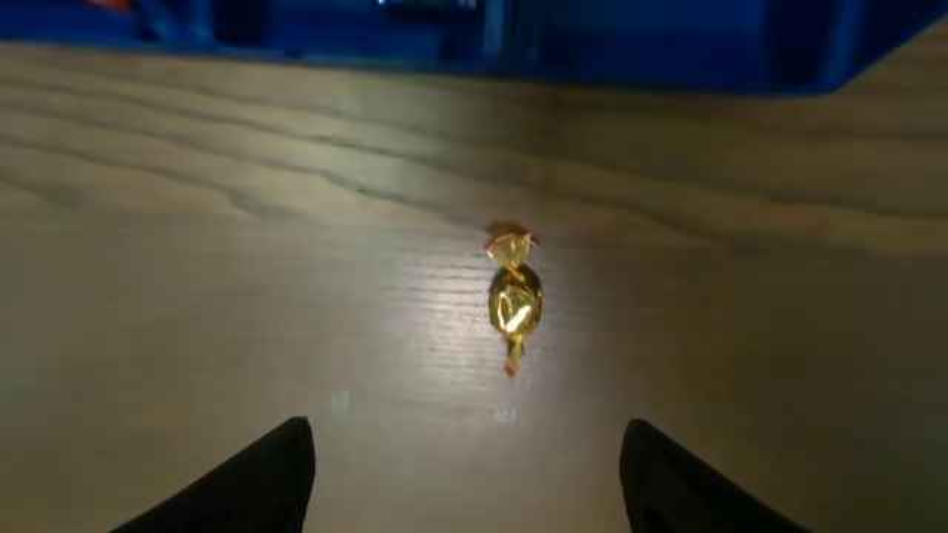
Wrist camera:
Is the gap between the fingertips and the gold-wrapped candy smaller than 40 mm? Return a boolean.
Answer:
False
